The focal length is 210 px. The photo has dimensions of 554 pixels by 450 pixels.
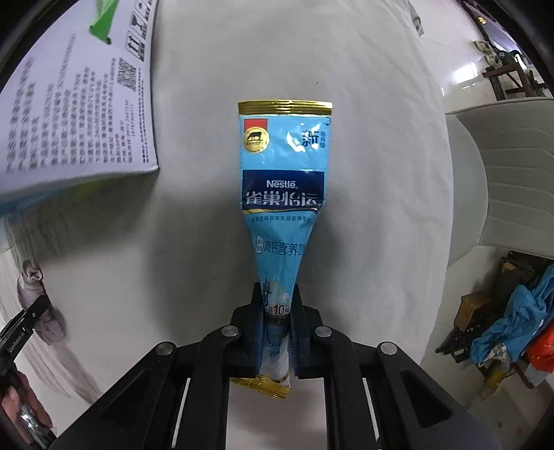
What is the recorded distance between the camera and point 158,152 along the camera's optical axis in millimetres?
101

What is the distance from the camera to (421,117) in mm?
94

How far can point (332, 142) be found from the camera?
0.329 ft

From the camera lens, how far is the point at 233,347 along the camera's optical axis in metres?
0.072

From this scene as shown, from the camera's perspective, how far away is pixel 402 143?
9.9 centimetres

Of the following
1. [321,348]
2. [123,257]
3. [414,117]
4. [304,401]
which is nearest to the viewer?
[321,348]

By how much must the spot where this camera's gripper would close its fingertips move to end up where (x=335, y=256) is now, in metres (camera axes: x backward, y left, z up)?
(0.013, -0.032, 0.024)

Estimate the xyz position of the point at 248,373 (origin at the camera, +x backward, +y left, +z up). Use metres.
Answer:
(-0.064, 0.010, -0.050)

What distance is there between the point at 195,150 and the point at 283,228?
0.066m

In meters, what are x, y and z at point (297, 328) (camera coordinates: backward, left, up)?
(-0.081, -0.009, -0.039)

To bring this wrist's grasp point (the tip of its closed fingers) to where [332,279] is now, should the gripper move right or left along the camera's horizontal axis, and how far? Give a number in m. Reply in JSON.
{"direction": "right", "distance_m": 0.032}

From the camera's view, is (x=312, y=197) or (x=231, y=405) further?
(x=231, y=405)

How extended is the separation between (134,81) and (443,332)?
30.1 centimetres

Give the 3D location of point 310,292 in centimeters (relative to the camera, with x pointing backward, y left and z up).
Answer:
(-12.2, -2.0, -3.5)

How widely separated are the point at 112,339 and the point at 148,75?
21.8 centimetres

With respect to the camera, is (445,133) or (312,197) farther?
(445,133)

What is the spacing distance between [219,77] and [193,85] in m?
0.015

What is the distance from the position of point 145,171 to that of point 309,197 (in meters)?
0.085

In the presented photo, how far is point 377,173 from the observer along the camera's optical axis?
0.104 meters

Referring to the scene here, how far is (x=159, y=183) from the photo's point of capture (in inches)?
4.14

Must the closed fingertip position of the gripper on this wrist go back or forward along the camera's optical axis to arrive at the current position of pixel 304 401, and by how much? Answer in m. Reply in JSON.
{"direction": "forward", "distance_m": 0.023}

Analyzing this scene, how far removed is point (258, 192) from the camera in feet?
0.248

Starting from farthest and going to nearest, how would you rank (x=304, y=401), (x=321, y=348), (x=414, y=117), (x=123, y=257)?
(x=304, y=401), (x=123, y=257), (x=414, y=117), (x=321, y=348)

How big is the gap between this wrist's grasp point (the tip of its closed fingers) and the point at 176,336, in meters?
0.086

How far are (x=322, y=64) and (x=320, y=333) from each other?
0.439 feet

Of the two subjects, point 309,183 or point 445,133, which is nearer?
point 309,183

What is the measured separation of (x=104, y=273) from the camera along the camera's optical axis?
120 mm
